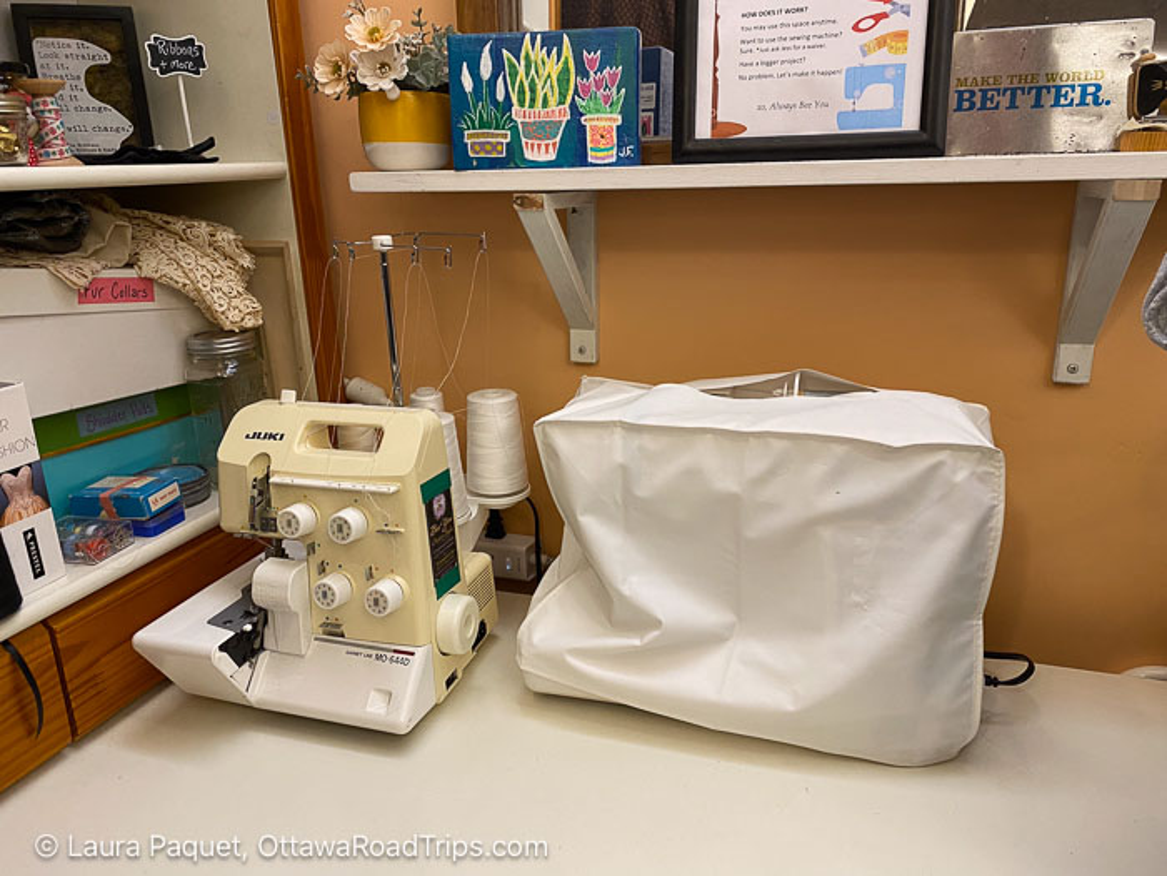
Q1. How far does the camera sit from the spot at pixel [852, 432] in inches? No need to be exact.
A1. 39

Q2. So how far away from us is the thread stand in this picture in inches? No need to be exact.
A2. 48

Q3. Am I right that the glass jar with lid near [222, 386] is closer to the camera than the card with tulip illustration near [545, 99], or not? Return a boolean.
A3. false

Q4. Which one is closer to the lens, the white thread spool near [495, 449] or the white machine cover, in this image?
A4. white machine cover

